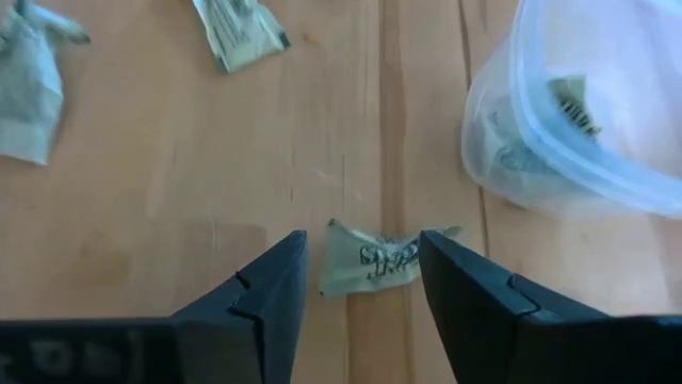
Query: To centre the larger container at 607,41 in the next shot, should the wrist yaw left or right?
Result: right
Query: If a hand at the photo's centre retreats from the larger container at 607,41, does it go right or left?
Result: left
